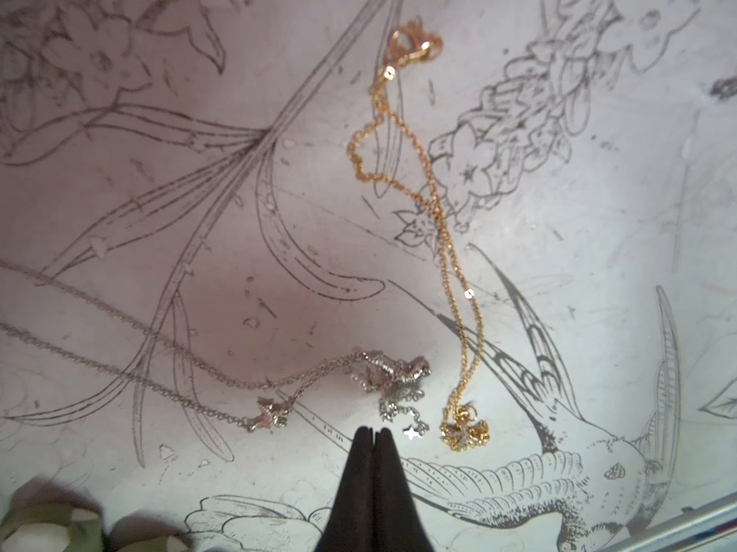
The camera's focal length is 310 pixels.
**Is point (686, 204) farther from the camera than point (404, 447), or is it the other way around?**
Point (404, 447), I'd say.

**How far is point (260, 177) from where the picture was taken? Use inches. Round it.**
The camera is 3 inches from point (260, 177).

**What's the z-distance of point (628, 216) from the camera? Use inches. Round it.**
4 inches, roughly.

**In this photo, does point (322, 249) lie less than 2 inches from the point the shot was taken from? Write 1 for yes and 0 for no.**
0

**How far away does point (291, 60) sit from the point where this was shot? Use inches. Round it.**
Roughly 3 inches.

